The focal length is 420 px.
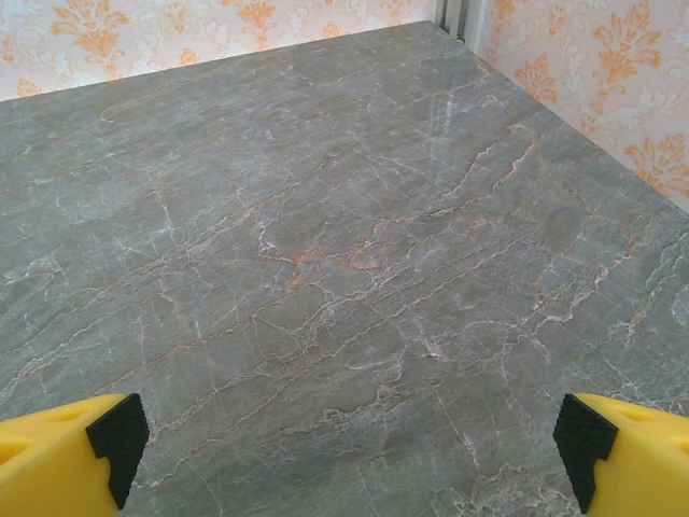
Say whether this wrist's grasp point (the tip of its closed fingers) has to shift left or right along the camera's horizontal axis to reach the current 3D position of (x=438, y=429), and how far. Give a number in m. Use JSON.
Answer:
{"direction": "right", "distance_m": 0.034}

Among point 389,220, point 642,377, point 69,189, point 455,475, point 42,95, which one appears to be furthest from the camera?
point 42,95

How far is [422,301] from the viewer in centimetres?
19.8

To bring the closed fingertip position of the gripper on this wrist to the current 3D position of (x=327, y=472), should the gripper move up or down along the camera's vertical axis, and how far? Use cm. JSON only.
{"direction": "down", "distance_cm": 4.3}

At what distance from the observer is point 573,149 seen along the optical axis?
271 millimetres

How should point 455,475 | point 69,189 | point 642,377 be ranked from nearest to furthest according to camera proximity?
point 455,475
point 642,377
point 69,189

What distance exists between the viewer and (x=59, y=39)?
1.141 ft

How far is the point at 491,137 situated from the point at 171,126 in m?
0.23

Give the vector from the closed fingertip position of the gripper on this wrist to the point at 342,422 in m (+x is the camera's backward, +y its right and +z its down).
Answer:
(-0.069, -0.003, 0.030)

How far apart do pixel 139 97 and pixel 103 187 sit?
0.382 ft

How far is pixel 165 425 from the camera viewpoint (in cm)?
16.4

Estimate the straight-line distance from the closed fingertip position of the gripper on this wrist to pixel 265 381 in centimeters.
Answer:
9.0

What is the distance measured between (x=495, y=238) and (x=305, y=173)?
0.397ft

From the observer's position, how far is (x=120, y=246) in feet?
0.75

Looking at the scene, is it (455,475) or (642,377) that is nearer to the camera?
(455,475)

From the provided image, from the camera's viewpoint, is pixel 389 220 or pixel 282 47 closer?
pixel 389 220

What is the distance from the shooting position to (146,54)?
0.38 meters

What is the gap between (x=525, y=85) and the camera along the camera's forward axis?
0.40 m

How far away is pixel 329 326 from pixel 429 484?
0.245 ft

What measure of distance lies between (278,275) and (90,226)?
0.12 metres

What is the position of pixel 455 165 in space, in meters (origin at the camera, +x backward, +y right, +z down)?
(-0.265, 0.067, -0.056)

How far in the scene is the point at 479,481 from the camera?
0.15m

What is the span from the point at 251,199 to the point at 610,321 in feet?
0.65

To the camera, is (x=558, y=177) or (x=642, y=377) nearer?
(x=642, y=377)

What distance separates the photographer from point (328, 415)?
0.16 m

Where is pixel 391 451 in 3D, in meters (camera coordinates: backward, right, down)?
(-0.154, 0.016, 0.073)

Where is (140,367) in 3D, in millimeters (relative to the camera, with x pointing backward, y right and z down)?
(-181, -90, 49)
